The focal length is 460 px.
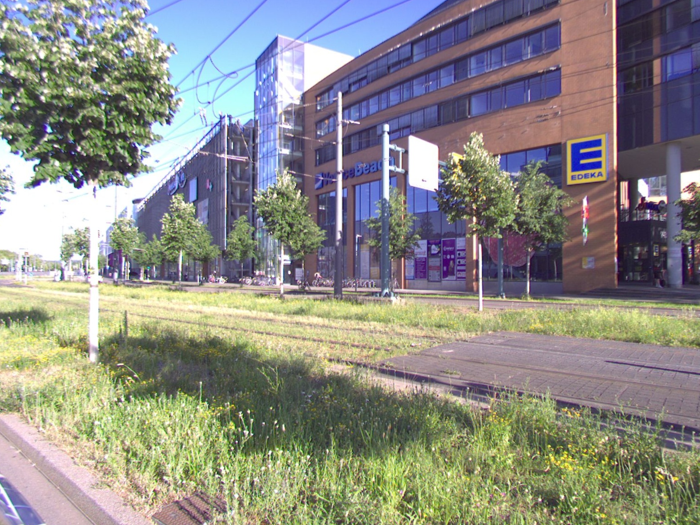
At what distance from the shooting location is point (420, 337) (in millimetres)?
11328

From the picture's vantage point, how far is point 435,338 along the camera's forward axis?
1125 cm

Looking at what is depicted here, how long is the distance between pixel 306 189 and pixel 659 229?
37.0 m

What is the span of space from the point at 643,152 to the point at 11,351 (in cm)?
3703

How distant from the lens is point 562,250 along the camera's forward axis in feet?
103

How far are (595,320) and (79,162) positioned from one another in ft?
37.6

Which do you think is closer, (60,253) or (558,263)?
(558,263)

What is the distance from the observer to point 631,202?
1607 inches

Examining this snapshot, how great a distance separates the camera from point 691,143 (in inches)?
1173

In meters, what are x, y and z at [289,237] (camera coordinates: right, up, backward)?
(-3.04, 1.24, -23.24)

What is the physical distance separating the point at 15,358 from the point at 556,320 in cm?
1274

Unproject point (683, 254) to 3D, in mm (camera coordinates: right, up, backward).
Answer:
(21695, 500, -29204)

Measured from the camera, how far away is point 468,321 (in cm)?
1387

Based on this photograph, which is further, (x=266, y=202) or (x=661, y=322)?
(x=266, y=202)

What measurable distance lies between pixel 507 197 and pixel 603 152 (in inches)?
752

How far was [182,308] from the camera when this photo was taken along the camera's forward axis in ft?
71.1

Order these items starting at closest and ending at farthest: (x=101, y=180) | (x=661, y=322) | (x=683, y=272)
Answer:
(x=101, y=180), (x=661, y=322), (x=683, y=272)

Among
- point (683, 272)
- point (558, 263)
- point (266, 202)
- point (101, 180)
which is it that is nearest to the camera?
point (101, 180)

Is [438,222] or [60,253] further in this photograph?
[60,253]

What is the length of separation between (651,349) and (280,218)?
16.8m

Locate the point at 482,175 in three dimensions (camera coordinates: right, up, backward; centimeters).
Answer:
(437, 278, -1502)

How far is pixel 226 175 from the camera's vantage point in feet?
217

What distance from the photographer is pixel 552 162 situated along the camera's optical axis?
1271 inches
